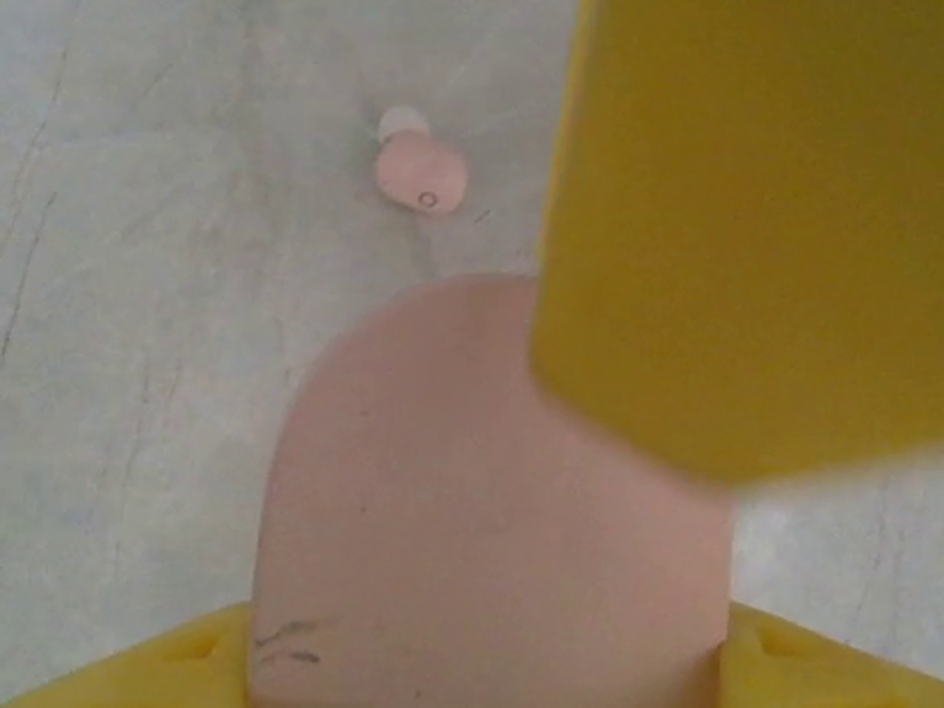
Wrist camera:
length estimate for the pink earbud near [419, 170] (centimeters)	2.7
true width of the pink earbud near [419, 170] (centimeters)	1.7
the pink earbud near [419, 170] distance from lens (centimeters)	20.4
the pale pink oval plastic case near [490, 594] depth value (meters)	0.070
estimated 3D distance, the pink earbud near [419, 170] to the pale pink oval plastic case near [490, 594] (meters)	0.146
